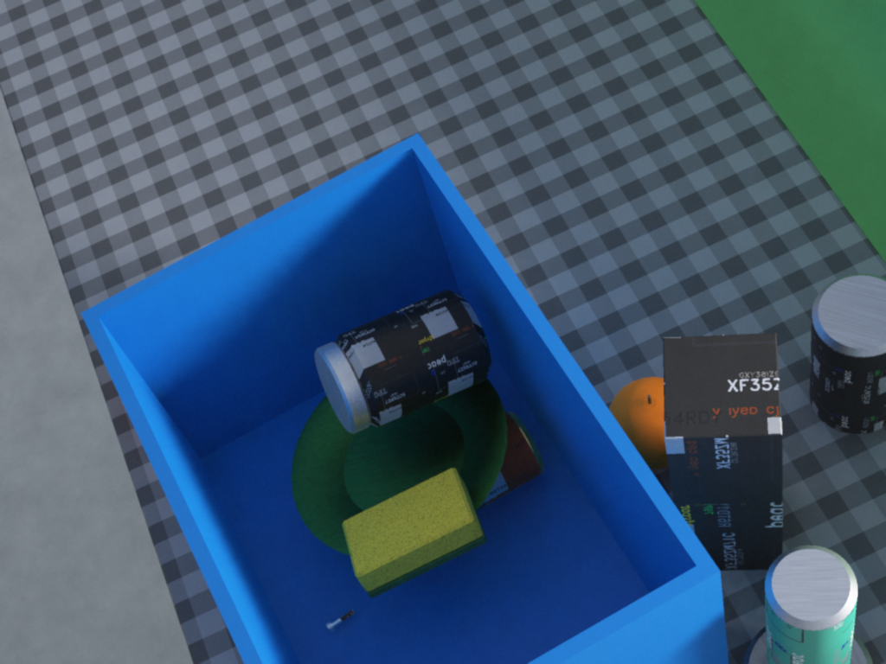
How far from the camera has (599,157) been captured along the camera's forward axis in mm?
1307

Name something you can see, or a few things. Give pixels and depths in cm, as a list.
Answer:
- can (810, 607): 90.2 cm
- jar (403, 361): 105.5 cm

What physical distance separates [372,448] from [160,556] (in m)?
0.194

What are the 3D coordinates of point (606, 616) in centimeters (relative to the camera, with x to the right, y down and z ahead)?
(11.5, 20.0, 109.7)

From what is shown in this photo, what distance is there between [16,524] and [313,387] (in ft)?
4.136

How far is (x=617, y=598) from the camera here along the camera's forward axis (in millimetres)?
1102

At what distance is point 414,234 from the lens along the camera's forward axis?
1140mm

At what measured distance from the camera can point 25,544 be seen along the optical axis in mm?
2317

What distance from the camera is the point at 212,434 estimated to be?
120.8cm

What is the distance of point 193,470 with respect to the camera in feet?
3.655

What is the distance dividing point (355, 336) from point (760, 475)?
0.289 metres

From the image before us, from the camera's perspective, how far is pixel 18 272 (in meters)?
2.588

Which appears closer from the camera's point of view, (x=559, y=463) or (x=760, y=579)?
(x=760, y=579)

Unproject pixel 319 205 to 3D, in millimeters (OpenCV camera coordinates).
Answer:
(-84, -87, 1065)

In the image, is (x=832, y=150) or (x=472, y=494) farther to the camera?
(x=832, y=150)

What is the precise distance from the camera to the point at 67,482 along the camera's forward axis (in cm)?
236.0

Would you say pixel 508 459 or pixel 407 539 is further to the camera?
pixel 508 459

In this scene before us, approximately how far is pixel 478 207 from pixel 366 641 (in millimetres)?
385
